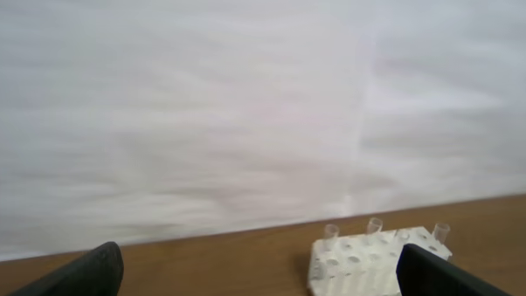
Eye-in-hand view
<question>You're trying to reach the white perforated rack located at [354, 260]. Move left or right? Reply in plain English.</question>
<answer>The side of the gripper that the white perforated rack located at [354, 260] is on is the right.</answer>
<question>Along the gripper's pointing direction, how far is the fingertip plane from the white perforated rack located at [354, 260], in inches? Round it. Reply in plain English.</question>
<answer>Looking down the gripper's axis, the fingertips are behind the white perforated rack located at [354, 260] by 8 in.</answer>
